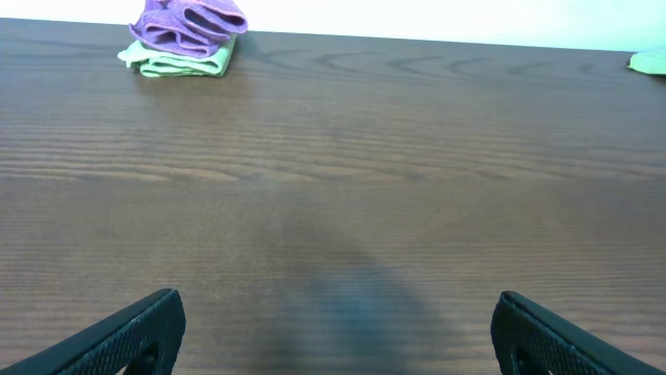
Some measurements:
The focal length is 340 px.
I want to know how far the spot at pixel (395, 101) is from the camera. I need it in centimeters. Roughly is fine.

I'd say 44 centimeters.

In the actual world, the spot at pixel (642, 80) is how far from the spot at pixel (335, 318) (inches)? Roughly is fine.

Estimated: 26 inches.

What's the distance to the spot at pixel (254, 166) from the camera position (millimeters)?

Depth: 330 millimeters.

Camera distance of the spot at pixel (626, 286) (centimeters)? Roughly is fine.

27 centimeters.

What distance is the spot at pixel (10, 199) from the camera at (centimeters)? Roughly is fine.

Looks like 28 centimeters.

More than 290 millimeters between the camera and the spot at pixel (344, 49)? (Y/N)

Y

